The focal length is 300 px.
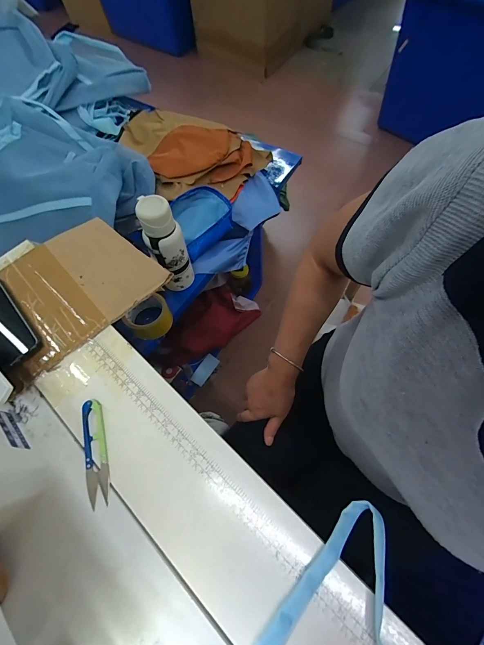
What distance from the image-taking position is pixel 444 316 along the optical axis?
201 mm

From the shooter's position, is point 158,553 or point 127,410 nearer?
point 158,553

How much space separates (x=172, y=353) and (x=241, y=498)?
84.0cm

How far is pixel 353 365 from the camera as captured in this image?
0.296 meters

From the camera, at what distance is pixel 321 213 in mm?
1753

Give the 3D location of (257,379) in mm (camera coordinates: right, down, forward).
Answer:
(26, 99, 515)

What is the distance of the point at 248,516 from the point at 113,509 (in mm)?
149

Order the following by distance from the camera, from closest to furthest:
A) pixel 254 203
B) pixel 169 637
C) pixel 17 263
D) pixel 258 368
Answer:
1. pixel 169 637
2. pixel 17 263
3. pixel 254 203
4. pixel 258 368

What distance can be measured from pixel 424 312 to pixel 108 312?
0.398m

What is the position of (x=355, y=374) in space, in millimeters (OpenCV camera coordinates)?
(110, 50, 289)

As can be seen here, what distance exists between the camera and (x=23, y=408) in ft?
1.265

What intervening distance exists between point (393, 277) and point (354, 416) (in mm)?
143

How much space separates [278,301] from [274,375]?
805mm

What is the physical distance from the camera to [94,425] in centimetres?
36.8

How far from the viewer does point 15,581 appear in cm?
29.5

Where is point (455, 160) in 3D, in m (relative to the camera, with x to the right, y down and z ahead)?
(0.126, -0.096, 0.177)

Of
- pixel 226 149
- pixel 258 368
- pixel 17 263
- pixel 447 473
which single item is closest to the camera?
pixel 447 473

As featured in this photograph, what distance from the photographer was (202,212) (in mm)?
779

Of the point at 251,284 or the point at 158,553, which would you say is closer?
the point at 158,553

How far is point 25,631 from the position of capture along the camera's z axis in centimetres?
28.2

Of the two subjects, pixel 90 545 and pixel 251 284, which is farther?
pixel 251 284

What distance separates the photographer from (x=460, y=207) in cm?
17.6

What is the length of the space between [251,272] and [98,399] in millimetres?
890
